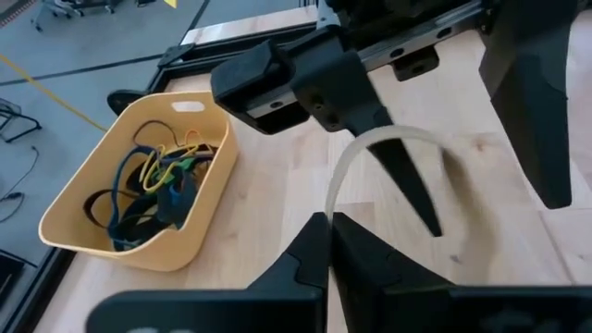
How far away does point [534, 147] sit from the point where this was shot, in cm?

10.5

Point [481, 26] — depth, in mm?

133

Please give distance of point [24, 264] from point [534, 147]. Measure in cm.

197.9

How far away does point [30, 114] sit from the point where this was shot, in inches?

94.8

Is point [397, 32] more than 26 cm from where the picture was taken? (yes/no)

No.

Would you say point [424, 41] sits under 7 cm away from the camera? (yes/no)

No.

